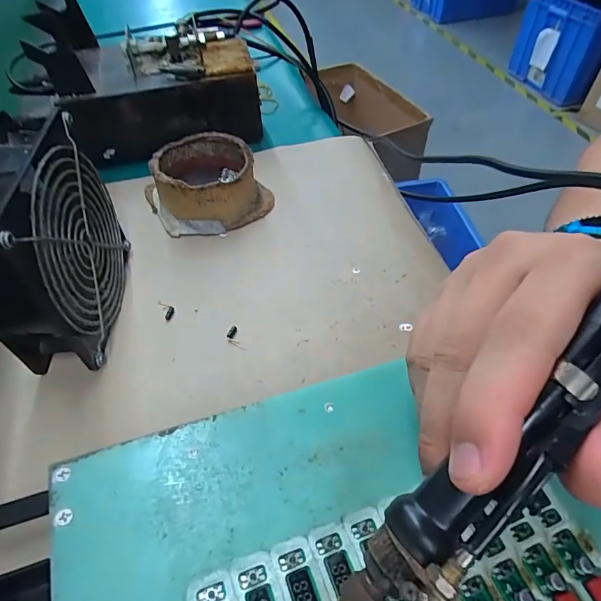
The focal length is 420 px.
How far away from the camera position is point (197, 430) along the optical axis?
0.202 meters

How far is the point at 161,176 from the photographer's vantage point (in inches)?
13.23

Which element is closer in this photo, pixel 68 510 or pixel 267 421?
pixel 68 510

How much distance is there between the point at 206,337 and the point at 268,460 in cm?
11.5

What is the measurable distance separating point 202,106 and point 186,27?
0.084 meters

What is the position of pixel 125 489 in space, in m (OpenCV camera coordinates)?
(-0.076, 0.082, 0.183)

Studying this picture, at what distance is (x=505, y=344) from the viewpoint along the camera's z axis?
12.9 centimetres

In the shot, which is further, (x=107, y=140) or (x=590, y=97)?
(x=590, y=97)

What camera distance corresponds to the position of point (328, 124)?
0.472 metres

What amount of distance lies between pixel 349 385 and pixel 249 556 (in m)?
0.093

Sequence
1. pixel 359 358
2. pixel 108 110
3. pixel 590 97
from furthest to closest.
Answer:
pixel 590 97 > pixel 108 110 > pixel 359 358

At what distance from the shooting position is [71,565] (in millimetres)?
163

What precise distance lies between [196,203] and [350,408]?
209 mm

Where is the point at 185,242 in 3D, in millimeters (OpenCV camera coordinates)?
(-95, -47, 349)

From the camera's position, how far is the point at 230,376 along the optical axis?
269 mm

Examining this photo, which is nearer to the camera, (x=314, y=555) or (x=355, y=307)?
(x=314, y=555)

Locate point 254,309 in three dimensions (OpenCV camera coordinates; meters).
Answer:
(-0.033, 0.007, 0.299)

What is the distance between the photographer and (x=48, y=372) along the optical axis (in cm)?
27.3

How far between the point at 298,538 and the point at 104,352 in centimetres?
17.6

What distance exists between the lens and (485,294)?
0.517ft

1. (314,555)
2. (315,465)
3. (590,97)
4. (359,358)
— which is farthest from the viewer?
(590,97)

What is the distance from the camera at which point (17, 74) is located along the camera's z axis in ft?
1.381

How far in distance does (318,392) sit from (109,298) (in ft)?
0.539
